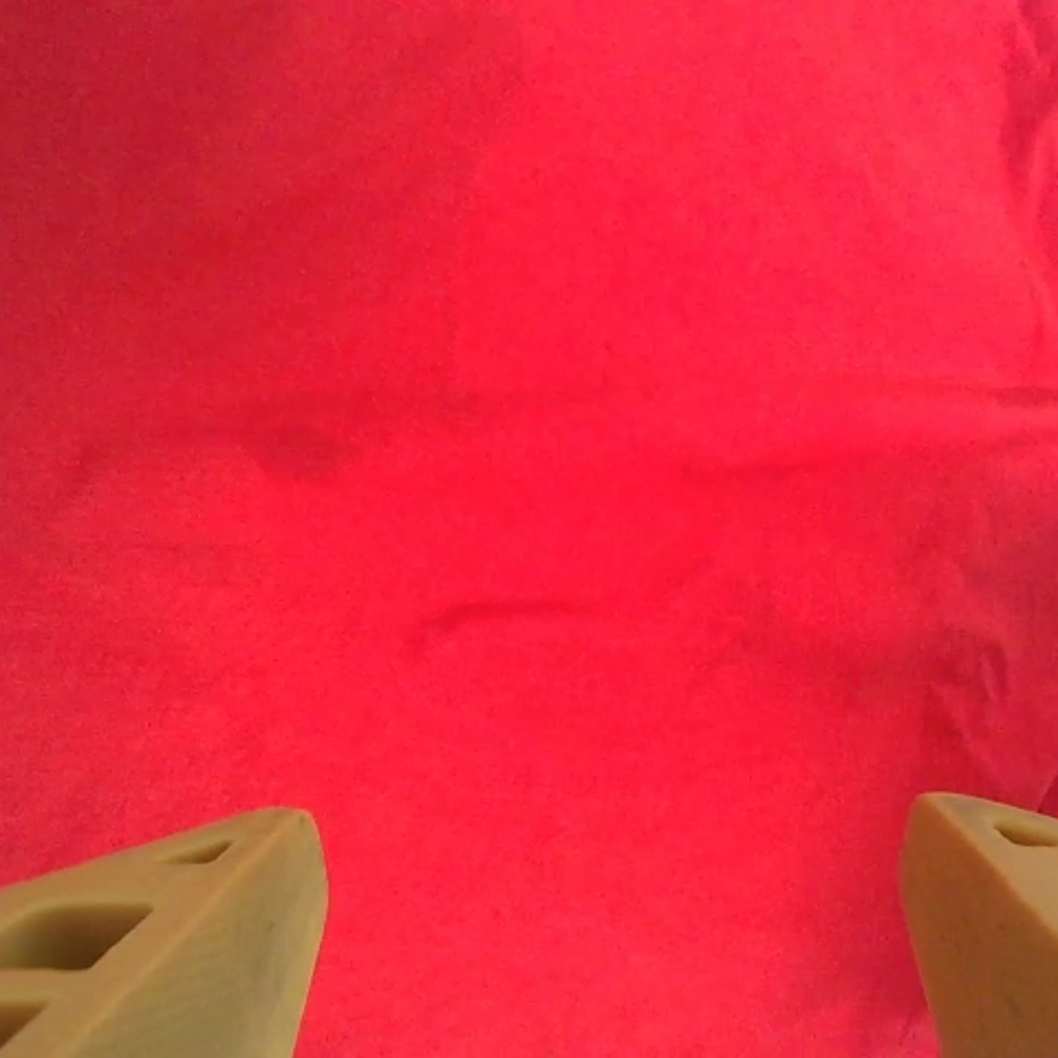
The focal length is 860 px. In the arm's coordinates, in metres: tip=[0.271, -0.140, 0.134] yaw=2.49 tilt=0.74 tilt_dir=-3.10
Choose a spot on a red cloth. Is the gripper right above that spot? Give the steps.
Red cloth: pixel (545, 441)
Where the gripper would land: (299, 671)
Error right in the image ≈ 0.061 m
Error up in the image ≈ 0.054 m
Image right, in the arm's axes = (cos(yaw), sin(yaw)) = (cos(2.49), sin(2.49)) = (-0.795, 0.606)
Image up, in the arm's axes = (-sin(yaw), cos(yaw)) = (-0.606, -0.795)
Move = error right · image right + error up · image up = 0.061 · (-0.795, 0.606) + 0.054 · (-0.606, -0.795) = (-0.081, -0.006) m
New position = tip + move = (0.271, -0.140) + (-0.081, -0.006) = (0.190, -0.146) m
Length of the move = √((-0.081)² + (-0.006)²) = 0.081 m
Lined up (within 0.02 m)? 0.081 ≥ 0.02, so no
